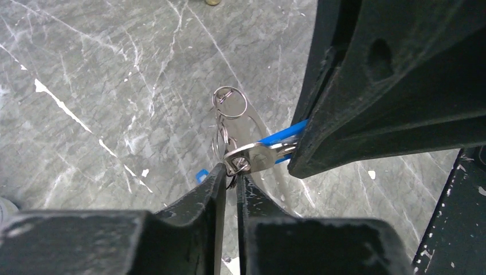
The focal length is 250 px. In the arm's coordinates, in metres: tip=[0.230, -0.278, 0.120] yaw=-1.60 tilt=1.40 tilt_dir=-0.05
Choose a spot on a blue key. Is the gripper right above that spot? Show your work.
Blue key: pixel (281, 137)
Where the gripper would land: (223, 209)
Gap right in the picture: about 0.016 m
Gap up in the picture: about -0.008 m, ignoring height (the point only appears above the landing spot because of the viewpoint)
Picture right, in the arm's axes = (cos(yaw), sin(yaw)) = (cos(-1.60), sin(-1.60)) = (-0.029, -1.000)
Picture up, in the arm's axes = (-sin(yaw), cos(yaw)) = (1.000, -0.029)
Move = gap right * picture right + gap up * picture up = 0.016 * (-0.029, -1.000) + (-0.008) * (1.000, -0.029) = (-0.008, -0.016) m
Target = tip + move = (0.230, -0.278) + (-0.008, -0.016) = (0.222, -0.294) m
Length of the move = sqrt((-0.008)^2 + (-0.016)^2) = 0.018 m
Lined up (within 0.02 m)? 0.018 < 0.02, so yes
